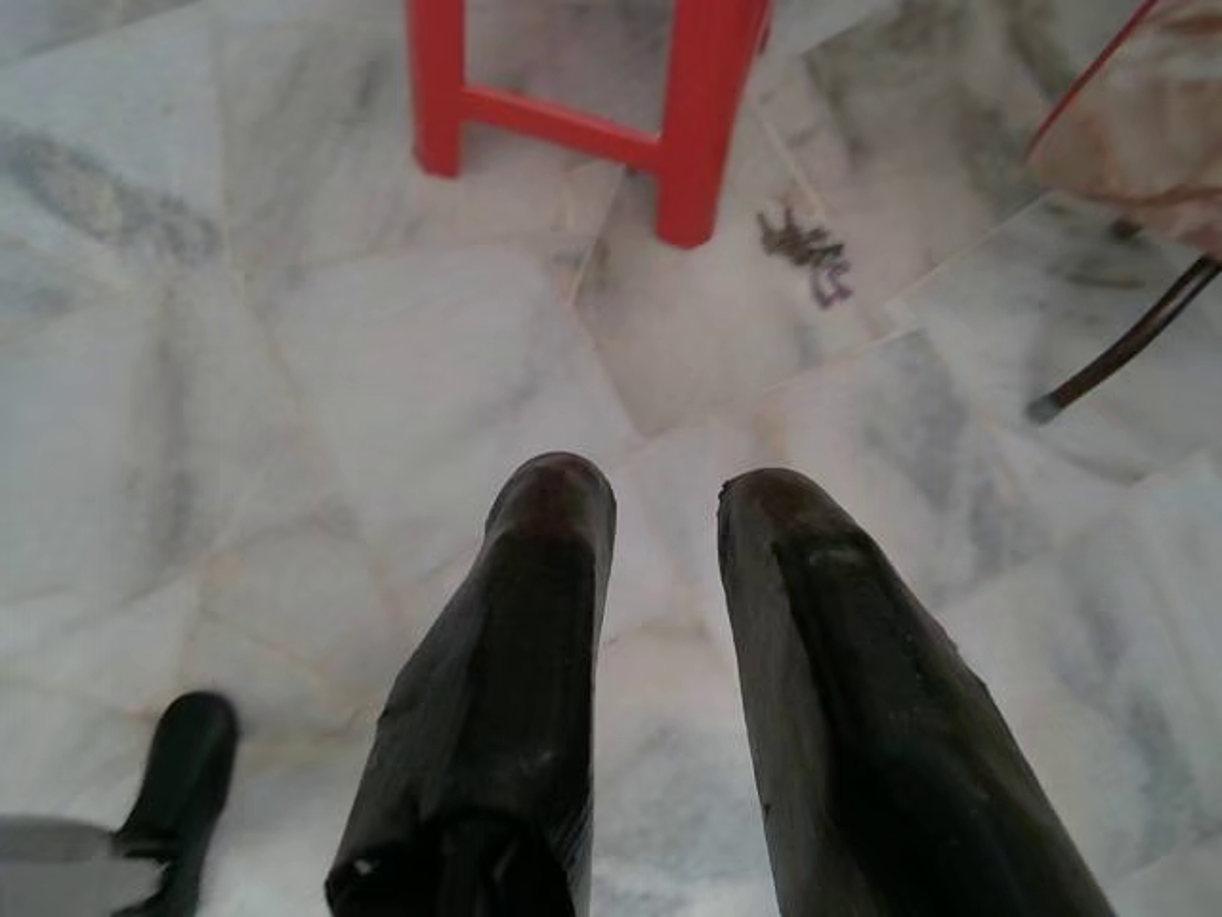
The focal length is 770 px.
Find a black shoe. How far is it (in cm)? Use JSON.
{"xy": [188, 772], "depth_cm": 63.1}
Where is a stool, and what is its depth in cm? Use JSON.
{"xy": [718, 37], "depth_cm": 58.1}
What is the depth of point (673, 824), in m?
0.66
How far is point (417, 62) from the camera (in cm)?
69.3
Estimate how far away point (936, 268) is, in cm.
83.6
